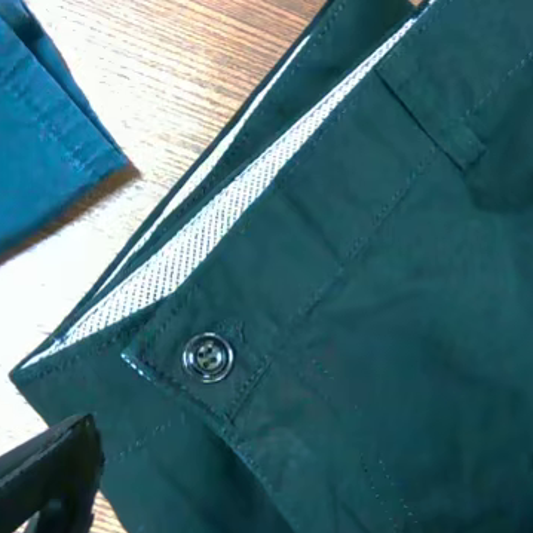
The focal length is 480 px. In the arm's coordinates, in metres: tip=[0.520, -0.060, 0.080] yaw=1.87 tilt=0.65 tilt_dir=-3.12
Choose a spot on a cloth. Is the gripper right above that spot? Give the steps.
Cloth: at (452, 267)
Spot straight below the gripper: (278, 403)
Gap right in the picture ≈ 0.063 m
Gap up in the picture ≈ 0.048 m
Picture right, in the arm's axes = (cos(yaw), sin(yaw)) = (cos(1.87), sin(1.87)) = (-0.295, 0.956)
Picture up, in the arm's axes = (-sin(yaw), cos(yaw)) = (-0.956, -0.295)
Move = gap right × picture right + gap up × picture up = 0.063 × (-0.295, 0.956) + 0.048 × (-0.956, -0.295) = (-0.064, 0.046) m
Goal = tip + move = (0.520, -0.060) + (-0.064, 0.046) = (0.456, -0.014) m
Distance to move = √((-0.064)² + 0.046²) = 0.079 m
Lined up (within 0.02 m)? 0.079 ≥ 0.02, so no
